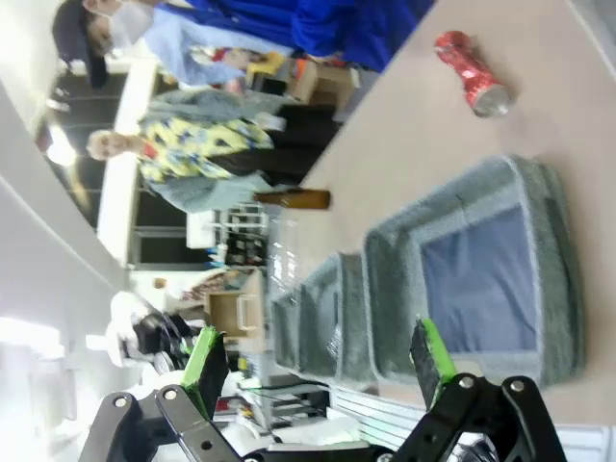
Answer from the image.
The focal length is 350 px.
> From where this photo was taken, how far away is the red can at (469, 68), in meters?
Approximately 0.341 meters
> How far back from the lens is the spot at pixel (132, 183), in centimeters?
Approximately 501.9 centimeters
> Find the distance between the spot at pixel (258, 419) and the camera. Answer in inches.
Approximately 88.9 inches
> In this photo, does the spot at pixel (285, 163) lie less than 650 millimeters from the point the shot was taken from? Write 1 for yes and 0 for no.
0
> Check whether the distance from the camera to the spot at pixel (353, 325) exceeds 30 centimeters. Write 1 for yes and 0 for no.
1
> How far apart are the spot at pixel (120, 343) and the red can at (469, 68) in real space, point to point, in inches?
Approximately 28.9 inches
